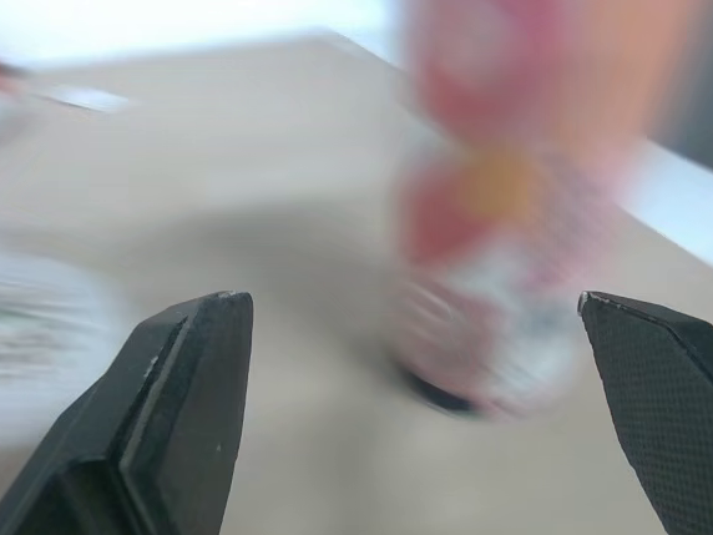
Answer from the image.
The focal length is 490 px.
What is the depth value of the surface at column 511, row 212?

Estimated at 11.5 centimetres.

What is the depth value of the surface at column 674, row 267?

Estimated at 22.3 centimetres.

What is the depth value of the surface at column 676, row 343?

Estimated at 7.0 centimetres.

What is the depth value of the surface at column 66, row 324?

Estimated at 20.5 centimetres.

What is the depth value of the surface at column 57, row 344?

Estimated at 19.6 centimetres.

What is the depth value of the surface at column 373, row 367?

Estimated at 17.9 centimetres.

